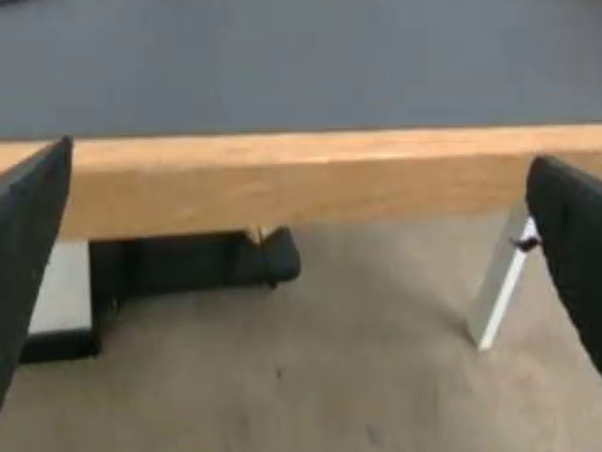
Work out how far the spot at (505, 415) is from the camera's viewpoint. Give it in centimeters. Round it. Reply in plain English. It's roughly 120 cm from the lens.
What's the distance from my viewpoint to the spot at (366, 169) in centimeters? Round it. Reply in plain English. It's 25 cm away.
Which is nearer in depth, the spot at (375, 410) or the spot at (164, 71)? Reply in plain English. It's the spot at (164, 71).
